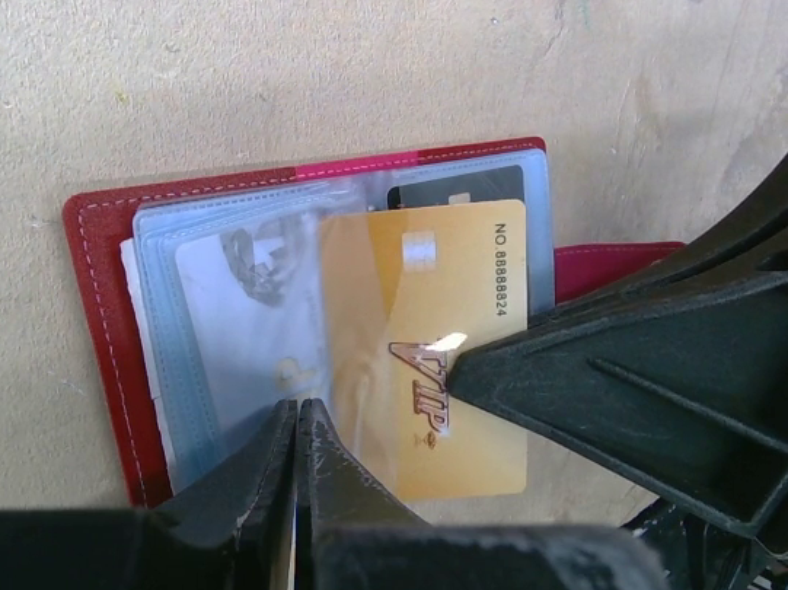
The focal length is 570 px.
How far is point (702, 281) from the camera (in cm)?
13.8
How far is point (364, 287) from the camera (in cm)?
15.2
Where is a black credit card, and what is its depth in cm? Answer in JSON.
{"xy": [498, 184], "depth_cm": 17.5}
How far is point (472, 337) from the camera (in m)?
0.16
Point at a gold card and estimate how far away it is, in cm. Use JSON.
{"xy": [424, 283], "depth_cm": 15.4}
